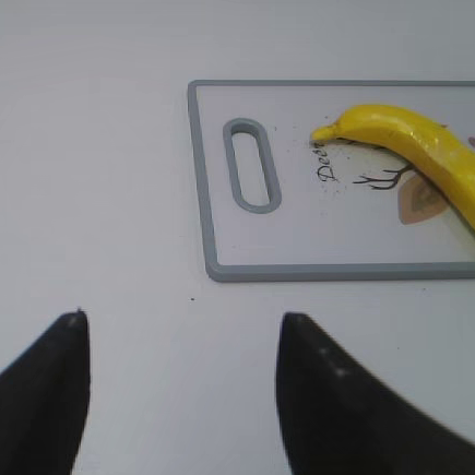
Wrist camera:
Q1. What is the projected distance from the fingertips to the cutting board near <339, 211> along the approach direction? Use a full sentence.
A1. Looking down the gripper's axis, the fingertips are behind the cutting board near <339, 211> by 30.6 cm.

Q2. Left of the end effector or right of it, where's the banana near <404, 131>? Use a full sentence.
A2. Measured against the claw, the banana near <404, 131> lies right.

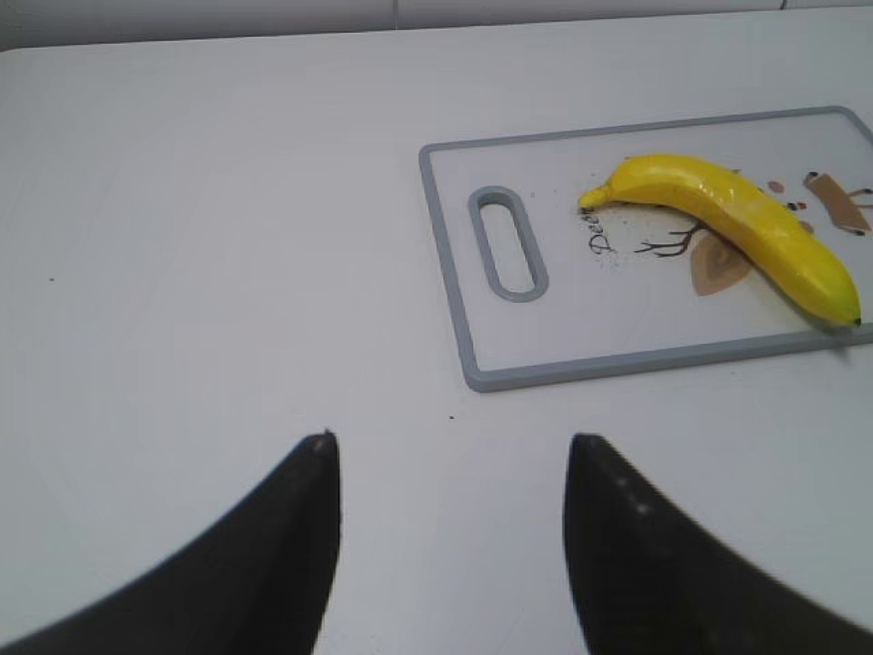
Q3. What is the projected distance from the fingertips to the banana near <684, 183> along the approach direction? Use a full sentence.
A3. Looking down the gripper's axis, the fingertips are behind the banana near <684, 183> by 36.2 cm.

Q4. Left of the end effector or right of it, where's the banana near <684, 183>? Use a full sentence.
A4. Measured against the claw, the banana near <684, 183> lies right.

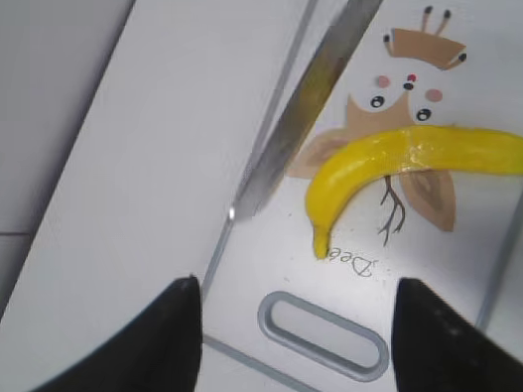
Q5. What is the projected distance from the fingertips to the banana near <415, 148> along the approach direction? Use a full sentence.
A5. Looking down the gripper's axis, the fingertips are behind the banana near <415, 148> by 24.5 cm.

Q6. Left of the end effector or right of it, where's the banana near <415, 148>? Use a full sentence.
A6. Measured against the claw, the banana near <415, 148> lies right.

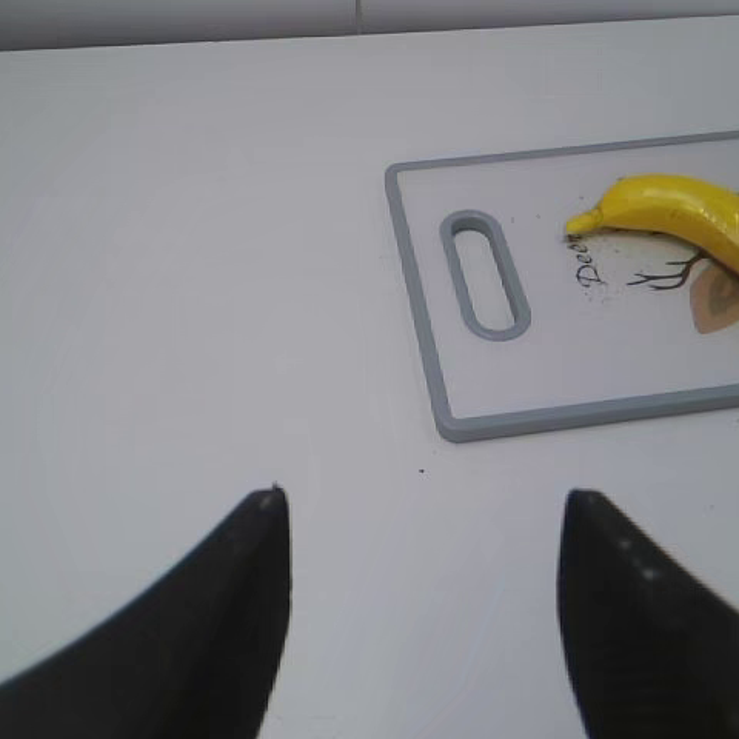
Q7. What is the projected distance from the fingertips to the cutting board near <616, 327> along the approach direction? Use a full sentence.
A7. Looking down the gripper's axis, the fingertips are behind the cutting board near <616, 327> by 31.4 cm.

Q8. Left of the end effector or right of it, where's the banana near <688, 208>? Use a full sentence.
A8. Measured against the claw, the banana near <688, 208> lies right.

